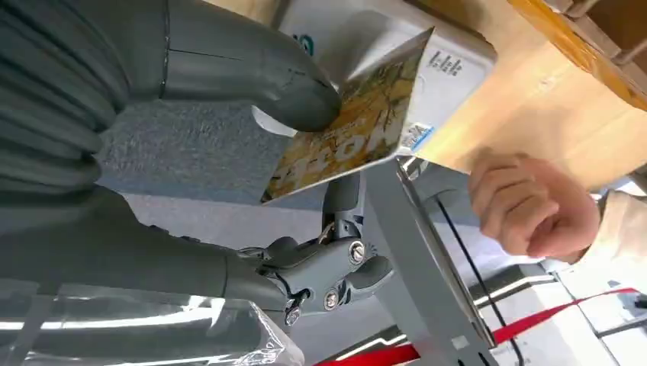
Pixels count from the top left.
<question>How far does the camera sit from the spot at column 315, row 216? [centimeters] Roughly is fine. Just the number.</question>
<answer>196</answer>
